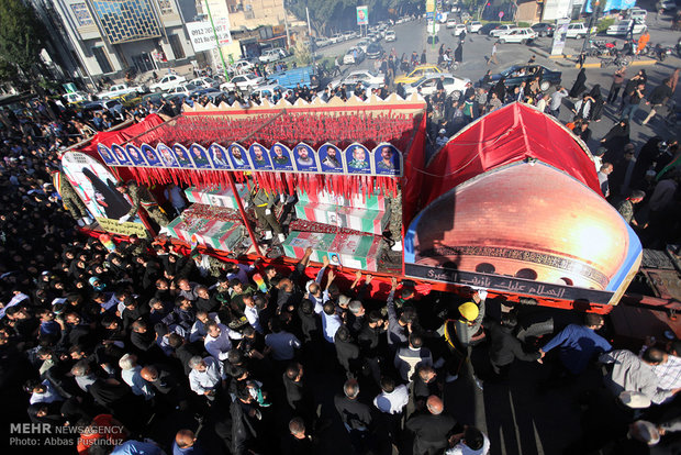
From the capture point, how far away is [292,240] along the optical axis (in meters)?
6.93

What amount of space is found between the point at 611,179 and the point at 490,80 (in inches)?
404

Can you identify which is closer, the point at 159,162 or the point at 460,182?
the point at 460,182

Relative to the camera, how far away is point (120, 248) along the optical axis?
745cm

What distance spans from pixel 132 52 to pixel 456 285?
141ft

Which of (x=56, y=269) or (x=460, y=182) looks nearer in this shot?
(x=460, y=182)

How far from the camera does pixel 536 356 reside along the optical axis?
14.3 feet

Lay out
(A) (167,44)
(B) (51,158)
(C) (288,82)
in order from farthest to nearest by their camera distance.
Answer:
(A) (167,44) → (C) (288,82) → (B) (51,158)

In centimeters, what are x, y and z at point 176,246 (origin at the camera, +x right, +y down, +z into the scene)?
(-434, 51, 805)

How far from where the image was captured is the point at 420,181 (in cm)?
751

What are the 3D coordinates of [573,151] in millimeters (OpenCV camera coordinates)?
(5056, -1654, 6598)

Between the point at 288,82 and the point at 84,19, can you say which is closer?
the point at 288,82

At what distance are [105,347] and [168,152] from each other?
151 inches

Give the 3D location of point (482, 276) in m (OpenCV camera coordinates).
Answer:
(2.45, 0.84, 5.25)

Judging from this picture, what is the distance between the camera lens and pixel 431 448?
3.49 m

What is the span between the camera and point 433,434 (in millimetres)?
3338

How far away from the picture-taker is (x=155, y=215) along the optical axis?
8250 millimetres

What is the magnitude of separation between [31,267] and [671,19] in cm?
4900

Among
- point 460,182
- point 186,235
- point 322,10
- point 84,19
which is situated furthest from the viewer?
point 322,10

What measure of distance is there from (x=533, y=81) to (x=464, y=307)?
1370cm

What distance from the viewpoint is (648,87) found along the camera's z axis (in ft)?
48.6

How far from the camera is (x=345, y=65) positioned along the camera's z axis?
3069cm

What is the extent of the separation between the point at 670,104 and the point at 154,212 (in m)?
19.5
